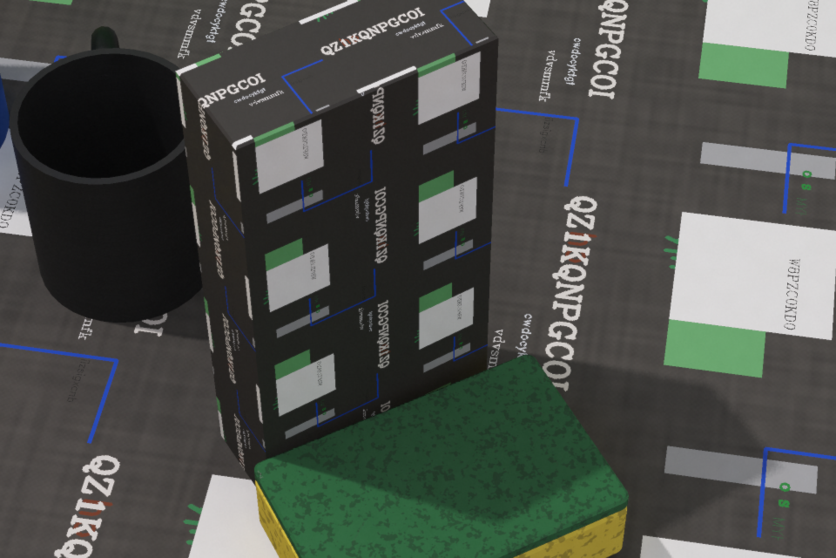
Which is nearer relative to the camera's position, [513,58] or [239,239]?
[239,239]

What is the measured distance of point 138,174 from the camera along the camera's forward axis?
74.4 cm

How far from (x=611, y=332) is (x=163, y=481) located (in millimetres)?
178

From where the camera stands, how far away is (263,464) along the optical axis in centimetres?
71.7

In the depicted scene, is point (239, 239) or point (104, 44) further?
point (104, 44)

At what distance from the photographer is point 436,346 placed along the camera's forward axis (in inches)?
28.73

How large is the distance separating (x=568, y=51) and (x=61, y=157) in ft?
0.736

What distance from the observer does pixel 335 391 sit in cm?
71.5

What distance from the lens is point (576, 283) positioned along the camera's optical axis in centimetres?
81.2

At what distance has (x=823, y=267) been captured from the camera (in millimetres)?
817

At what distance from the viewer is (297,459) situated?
2.356ft

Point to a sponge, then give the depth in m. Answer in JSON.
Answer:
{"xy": [450, 479], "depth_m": 0.712}

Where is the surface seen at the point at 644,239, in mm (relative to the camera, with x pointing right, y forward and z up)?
(89, 827, 16)

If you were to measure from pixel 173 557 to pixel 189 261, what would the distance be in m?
0.120

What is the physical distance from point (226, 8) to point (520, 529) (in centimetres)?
31.6

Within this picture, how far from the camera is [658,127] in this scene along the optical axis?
2.842 ft

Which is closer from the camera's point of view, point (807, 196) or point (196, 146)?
point (196, 146)

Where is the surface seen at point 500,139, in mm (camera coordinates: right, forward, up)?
(34, 862, 57)
